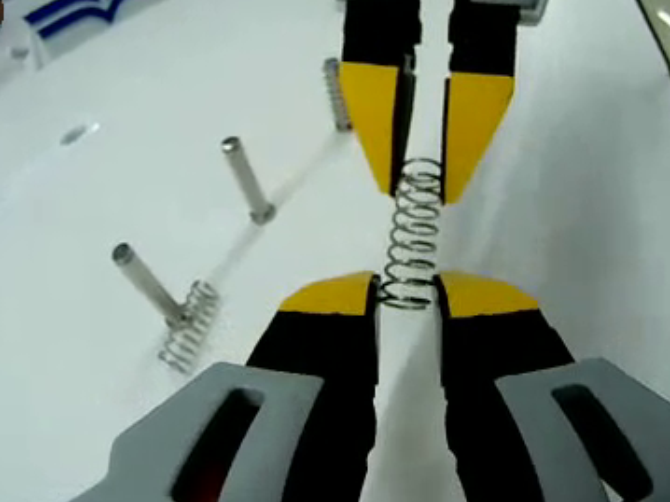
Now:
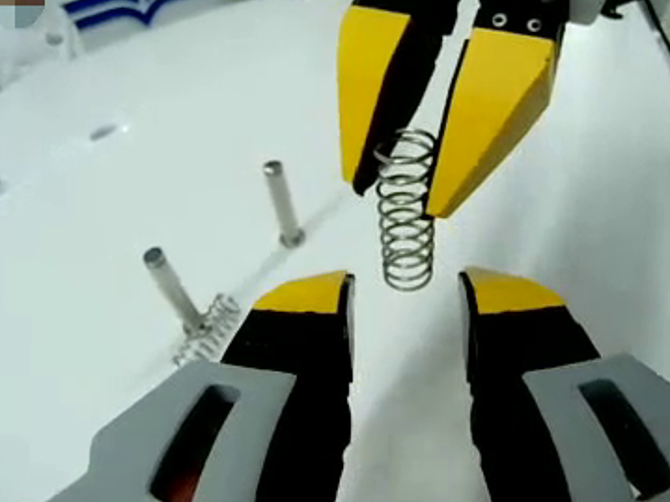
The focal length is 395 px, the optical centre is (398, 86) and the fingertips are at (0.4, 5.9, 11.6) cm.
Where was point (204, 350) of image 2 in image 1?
[188, 341]
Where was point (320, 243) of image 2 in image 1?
[289, 215]
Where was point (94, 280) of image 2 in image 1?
[76, 286]
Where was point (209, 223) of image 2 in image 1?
[179, 209]
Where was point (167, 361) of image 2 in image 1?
[154, 358]
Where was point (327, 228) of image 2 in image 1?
[296, 199]
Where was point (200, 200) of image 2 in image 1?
[168, 188]
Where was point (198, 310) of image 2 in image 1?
[177, 301]
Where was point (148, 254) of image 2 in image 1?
[116, 251]
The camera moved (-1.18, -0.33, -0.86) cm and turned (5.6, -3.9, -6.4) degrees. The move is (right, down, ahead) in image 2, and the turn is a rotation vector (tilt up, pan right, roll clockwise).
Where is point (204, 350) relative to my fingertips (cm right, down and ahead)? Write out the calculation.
Match in image 1: (188, 341)
Lens distortion: too large to triangulate
Depth ≈ 15.0 cm
Right of the camera ≈ -9.9 cm
Down from the camera ≈ 13.4 cm
Offset = (right, down, depth) - fingertips = (-9.9, 13.4, 15.0) - (0.4, 5.9, 11.6) = (-10.3, 7.5, 3.4) cm
If I closed now, would that point be between the fingertips? no
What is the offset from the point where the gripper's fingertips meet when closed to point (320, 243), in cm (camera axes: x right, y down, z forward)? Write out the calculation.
Match in image 1: (289, 215)
Lens distortion: too large to triangulate
Depth ≈ 23.2 cm
Right of the camera ≈ -5.0 cm
Down from the camera ≈ 9.9 cm
Offset = (right, down, depth) - fingertips = (-5.0, 9.9, 23.2) - (0.4, 5.9, 11.6) = (-5.4, 4.0, 11.6) cm
If I closed now, would that point be between the fingertips? no
